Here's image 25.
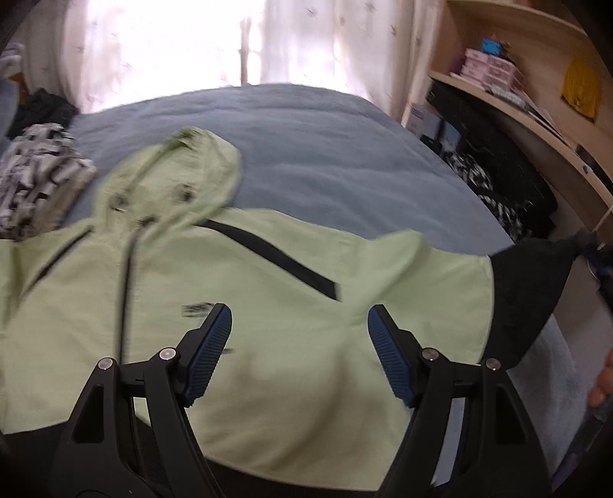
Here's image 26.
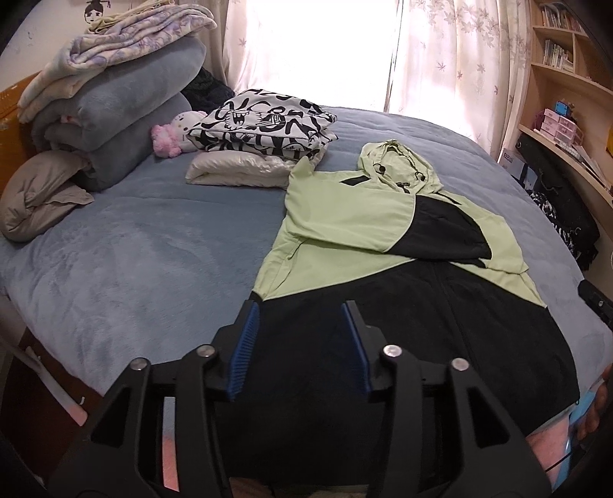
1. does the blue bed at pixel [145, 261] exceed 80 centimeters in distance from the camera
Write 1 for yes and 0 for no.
0
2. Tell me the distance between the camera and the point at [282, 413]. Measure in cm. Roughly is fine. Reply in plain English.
The distance from the camera to the point at [282, 413] is 20 centimeters.
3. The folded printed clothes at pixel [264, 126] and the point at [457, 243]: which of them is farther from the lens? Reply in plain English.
Of the folded printed clothes at pixel [264, 126] and the point at [457, 243], the camera is farther from the folded printed clothes at pixel [264, 126].
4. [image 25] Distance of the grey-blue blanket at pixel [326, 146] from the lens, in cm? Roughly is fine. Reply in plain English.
From where the picture was taken, the grey-blue blanket at pixel [326, 146] is about 47 centimeters away.
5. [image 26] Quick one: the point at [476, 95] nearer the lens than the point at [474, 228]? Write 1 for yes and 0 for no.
0
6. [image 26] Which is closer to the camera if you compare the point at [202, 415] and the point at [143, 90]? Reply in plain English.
Of the two, the point at [202, 415] and the point at [143, 90], the one nearest the camera is the point at [202, 415].
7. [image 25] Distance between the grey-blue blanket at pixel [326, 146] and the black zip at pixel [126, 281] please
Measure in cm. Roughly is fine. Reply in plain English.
Going straight from the grey-blue blanket at pixel [326, 146] to the black zip at pixel [126, 281] covers 44 centimeters.
